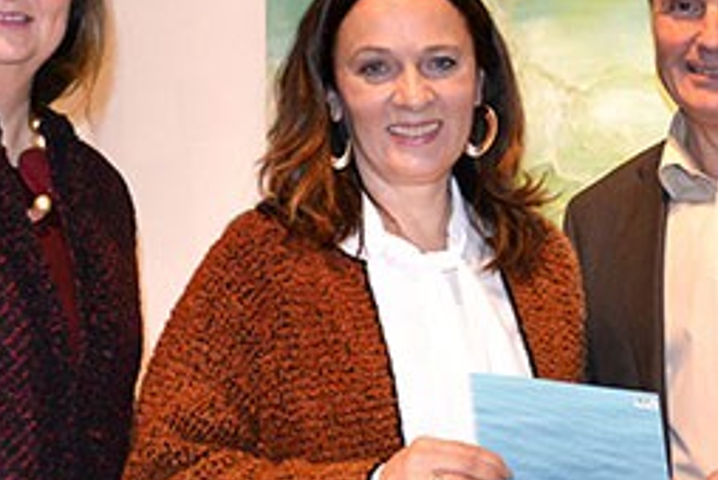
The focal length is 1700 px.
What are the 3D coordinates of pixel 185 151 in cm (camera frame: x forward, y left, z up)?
(352, 35, 18)

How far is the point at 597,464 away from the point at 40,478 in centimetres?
64

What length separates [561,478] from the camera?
1925mm

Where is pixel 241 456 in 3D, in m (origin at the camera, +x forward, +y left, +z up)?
(1.96, 0.13, -0.25)

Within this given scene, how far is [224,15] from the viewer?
348 cm

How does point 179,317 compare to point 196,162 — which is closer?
point 179,317

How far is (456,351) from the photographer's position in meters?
2.07

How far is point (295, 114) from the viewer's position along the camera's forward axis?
2189mm

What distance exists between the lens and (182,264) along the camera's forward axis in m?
3.53

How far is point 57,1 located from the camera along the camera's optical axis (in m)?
2.10

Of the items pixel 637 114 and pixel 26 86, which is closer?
pixel 26 86

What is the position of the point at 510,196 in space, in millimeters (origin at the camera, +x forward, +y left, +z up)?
(2267, -202, 58)

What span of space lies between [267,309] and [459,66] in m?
0.40

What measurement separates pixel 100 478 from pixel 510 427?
50 cm

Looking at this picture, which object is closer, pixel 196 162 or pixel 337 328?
pixel 337 328

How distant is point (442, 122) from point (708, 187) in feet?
1.68

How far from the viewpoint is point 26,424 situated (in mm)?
1957

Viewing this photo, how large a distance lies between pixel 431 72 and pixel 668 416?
1.98 feet

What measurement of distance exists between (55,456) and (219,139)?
1584mm

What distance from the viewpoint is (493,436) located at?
1890 millimetres

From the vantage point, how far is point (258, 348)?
2014 mm
